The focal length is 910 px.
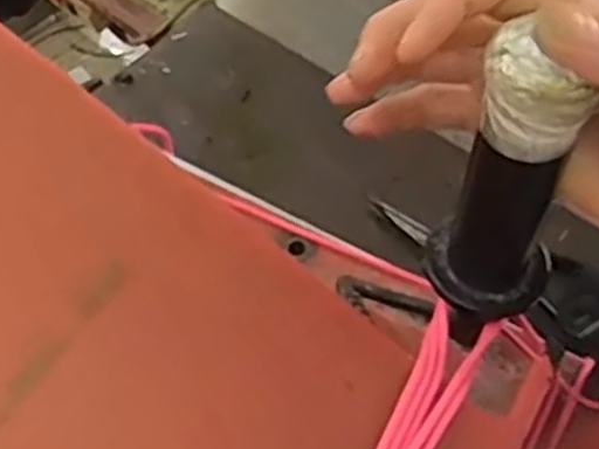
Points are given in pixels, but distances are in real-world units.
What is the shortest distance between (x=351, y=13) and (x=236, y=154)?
0.982ft

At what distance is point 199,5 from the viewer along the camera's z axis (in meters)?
1.09

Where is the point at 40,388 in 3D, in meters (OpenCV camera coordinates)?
(-0.083, 0.052, 0.287)

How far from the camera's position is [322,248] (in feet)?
1.50

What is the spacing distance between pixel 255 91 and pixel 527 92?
1.389 ft

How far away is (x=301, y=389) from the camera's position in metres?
0.32

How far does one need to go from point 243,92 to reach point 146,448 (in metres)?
0.43

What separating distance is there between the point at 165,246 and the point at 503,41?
13.2 cm

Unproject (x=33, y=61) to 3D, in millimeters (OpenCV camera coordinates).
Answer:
(-97, -60, 323)

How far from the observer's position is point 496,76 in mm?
288

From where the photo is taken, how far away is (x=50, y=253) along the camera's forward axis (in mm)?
301

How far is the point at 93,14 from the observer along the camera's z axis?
1159 mm

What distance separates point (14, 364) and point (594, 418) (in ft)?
0.85

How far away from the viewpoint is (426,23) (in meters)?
0.28

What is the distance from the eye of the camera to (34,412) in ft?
0.93

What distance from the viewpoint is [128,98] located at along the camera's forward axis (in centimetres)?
67.8

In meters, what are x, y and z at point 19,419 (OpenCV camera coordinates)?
(-0.088, 0.060, 0.282)
